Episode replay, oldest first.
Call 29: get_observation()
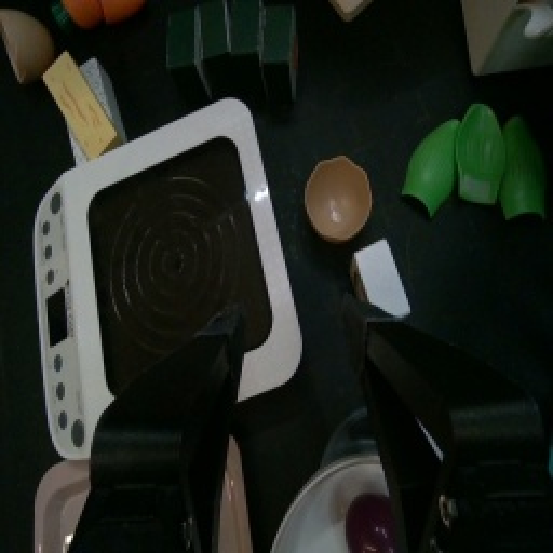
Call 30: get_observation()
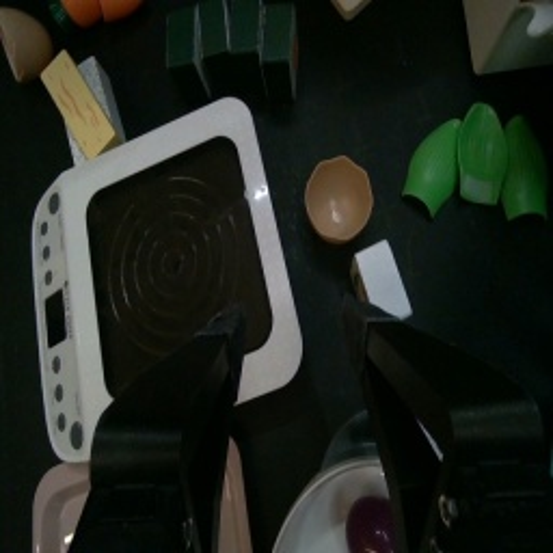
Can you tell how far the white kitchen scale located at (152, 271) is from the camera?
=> 22.7 cm
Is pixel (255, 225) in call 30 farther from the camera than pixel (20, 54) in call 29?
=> no
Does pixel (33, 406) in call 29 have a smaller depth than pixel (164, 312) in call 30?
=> no
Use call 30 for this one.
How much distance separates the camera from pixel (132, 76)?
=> 29.8 cm
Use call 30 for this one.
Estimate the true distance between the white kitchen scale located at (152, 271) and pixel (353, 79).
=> 18.7 cm
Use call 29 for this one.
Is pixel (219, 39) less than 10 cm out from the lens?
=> no
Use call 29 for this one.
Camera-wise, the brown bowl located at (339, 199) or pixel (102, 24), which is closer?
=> the brown bowl located at (339, 199)
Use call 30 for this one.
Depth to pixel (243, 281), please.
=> 21.7 cm
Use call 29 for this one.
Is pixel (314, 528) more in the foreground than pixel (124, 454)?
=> no
